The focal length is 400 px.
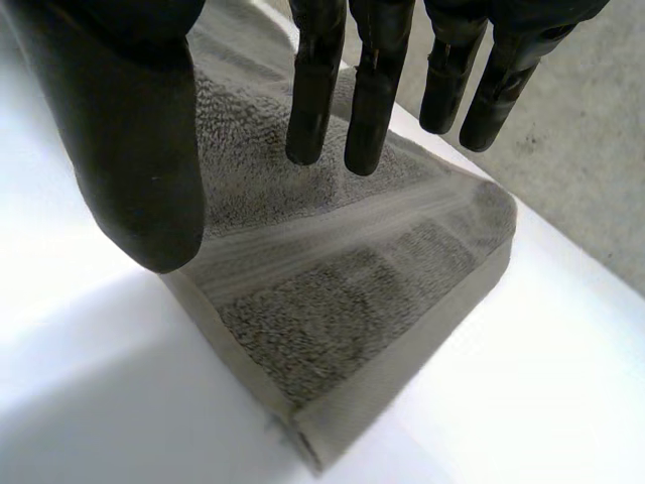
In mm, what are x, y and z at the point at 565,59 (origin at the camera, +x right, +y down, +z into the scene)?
(341, -247, 544)

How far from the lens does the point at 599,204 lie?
1.830ft

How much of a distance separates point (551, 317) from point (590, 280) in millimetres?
147

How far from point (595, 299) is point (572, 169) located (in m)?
0.196

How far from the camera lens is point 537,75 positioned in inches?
22.28

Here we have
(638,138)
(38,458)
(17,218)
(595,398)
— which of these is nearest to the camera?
(38,458)

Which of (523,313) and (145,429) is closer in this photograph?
(145,429)

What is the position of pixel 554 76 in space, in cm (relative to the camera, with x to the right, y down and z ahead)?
(33.3, -22.9, 55.5)

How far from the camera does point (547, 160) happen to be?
581mm

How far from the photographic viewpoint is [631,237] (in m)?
0.545

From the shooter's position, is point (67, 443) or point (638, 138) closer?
point (67, 443)

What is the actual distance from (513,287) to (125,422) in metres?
0.371

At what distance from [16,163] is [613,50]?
26.10 inches

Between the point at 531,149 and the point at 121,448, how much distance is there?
623 mm

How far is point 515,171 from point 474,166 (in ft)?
0.200

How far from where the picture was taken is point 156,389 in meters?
0.195

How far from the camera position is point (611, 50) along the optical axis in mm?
515

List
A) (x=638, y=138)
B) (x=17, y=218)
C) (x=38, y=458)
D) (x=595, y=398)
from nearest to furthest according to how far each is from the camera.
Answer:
(x=38, y=458)
(x=17, y=218)
(x=595, y=398)
(x=638, y=138)

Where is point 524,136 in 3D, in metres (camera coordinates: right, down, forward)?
(0.308, -0.153, 0.592)

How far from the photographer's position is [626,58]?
0.508 meters

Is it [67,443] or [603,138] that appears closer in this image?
[67,443]

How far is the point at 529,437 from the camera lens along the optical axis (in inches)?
11.45

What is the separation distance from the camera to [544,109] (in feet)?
1.870
